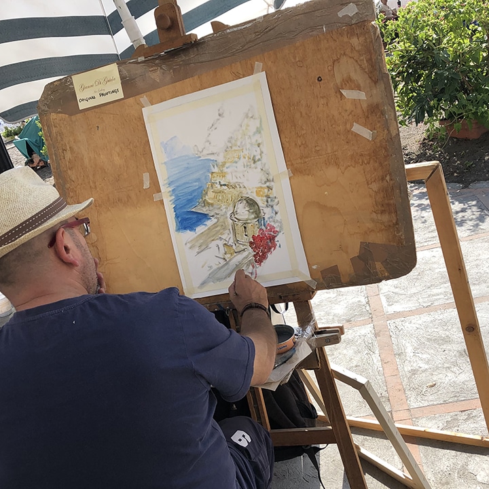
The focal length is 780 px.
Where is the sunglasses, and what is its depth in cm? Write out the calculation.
Location: (75, 224)
Edge pixels: (47, 244), (89, 221)
Apparent size = sqrt((89 - 47)^2 + (244 - 221)^2) = 48 px
Actual size ≈ 9.9 cm
Depth = focal length * actual size / apparent size = 780 * 9.9 / 48 = 160.9 cm
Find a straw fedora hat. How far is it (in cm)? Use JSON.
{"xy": [9, 214], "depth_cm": 155.0}
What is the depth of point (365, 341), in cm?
262.9
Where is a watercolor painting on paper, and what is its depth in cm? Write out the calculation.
Location: (226, 187)
Edge pixels: (204, 91), (261, 282)
Apparent size = sqrt((261 - 204)^2 + (282 - 91)^2) = 199 px
Actual size ≈ 47.1 cm
Depth = focal length * actual size / apparent size = 780 * 47.1 / 199 = 184.6 cm
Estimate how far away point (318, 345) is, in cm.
170.8
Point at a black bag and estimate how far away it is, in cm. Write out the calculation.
Location: (289, 413)
Edge pixels: (290, 458), (292, 372)
Apparent size = sqrt((292 - 290)^2 + (458 - 372)^2) = 86 px
Actual size ≈ 23.4 cm
Depth = focal length * actual size / apparent size = 780 * 23.4 / 86 = 212.2 cm
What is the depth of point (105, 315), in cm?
141.2
